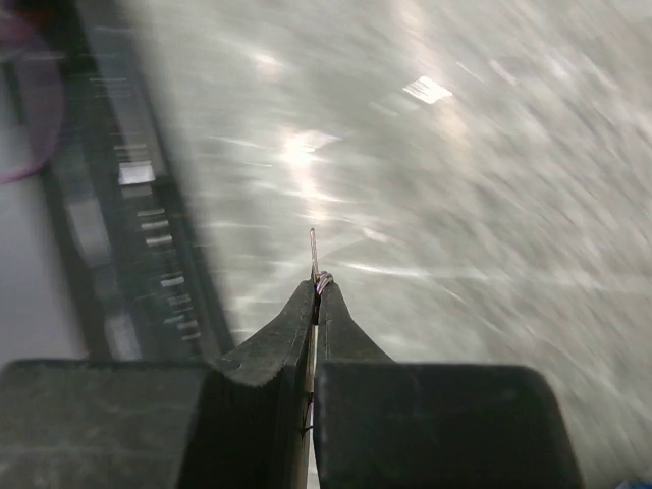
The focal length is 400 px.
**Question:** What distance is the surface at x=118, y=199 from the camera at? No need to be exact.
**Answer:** 355mm

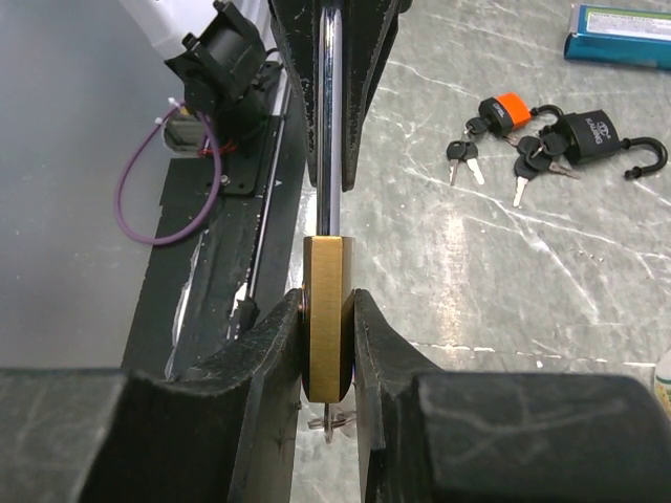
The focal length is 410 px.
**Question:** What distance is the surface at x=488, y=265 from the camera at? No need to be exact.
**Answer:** 424mm

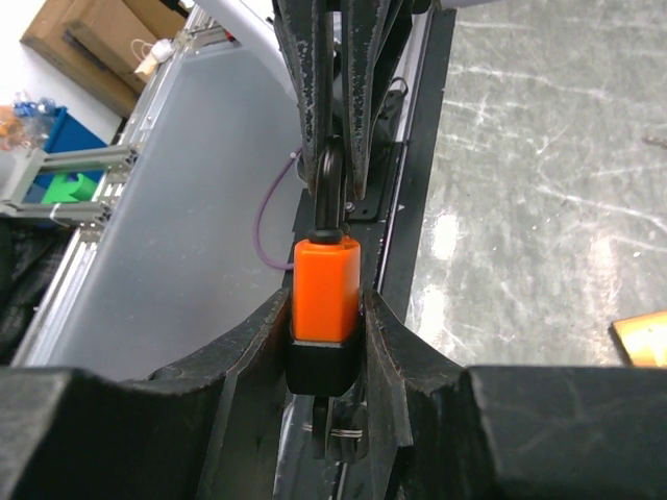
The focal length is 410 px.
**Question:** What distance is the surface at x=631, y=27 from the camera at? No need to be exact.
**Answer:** 469mm

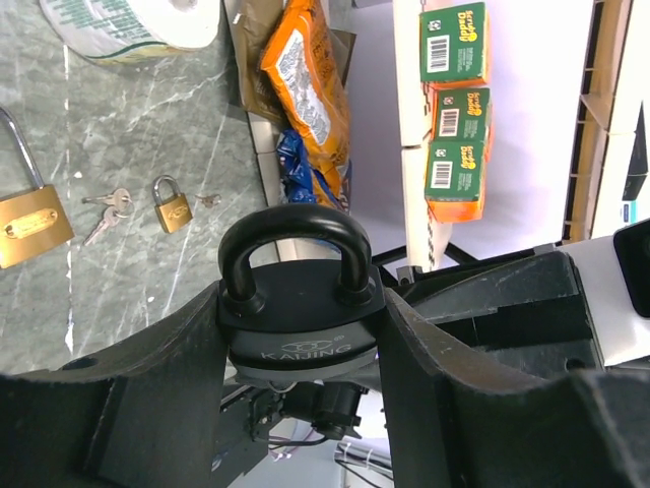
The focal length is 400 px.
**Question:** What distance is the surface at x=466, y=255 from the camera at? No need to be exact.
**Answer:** 694mm

